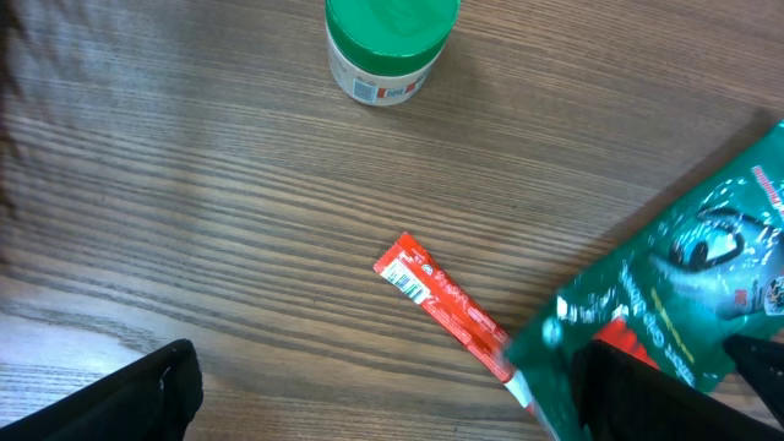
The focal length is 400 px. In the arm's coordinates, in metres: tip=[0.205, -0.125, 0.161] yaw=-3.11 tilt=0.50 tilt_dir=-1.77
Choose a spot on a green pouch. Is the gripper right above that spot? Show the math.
Green pouch: pixel (684, 288)
Where the gripper would land: (358, 279)
Error right in the image ≈ 0.233 m
Error up in the image ≈ -0.006 m
Image right, in the arm's axes = (cos(yaw), sin(yaw)) = (cos(-3.11), sin(-3.11)) = (-1.000, -0.032)
Image up, in the arm's axes = (-sin(yaw), cos(yaw)) = (0.032, -1.000)
Move = error right × image right + error up × image up = 0.233 × (-1.000, -0.032) + (-0.006) × (0.032, -1.000) = (-0.233, -0.001) m
New position = tip + move = (0.205, -0.125) + (-0.233, -0.001) = (-0.028, -0.126) m
Length of the move = √((-0.233)² + (-0.001)²) = 0.233 m
Lined up (within 0.02 m)? 0.233 ≥ 0.02, so no
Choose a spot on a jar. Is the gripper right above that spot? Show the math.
Jar: pixel (387, 34)
Where the gripper would land: (358, 279)
Error right in the image ≈ 0.009 m
Error up in the image ≈ 0.125 m
Image right, in the arm's axes = (cos(yaw), sin(yaw)) = (cos(-3.11), sin(-3.11)) = (-1.000, -0.032)
Image up, in the arm's axes = (-sin(yaw), cos(yaw)) = (0.032, -1.000)
Move = error right × image right + error up × image up = 0.009 × (-1.000, -0.032) + 0.125 × (0.032, -1.000) = (-0.005, -0.125) m
New position = tip + move = (0.205, -0.125) + (-0.005, -0.125) = (0.200, -0.250) m
Length of the move = √((-0.005)² + (-0.125)²) = 0.125 m
Lined up (within 0.02 m)? 0.125 ≥ 0.02, so no
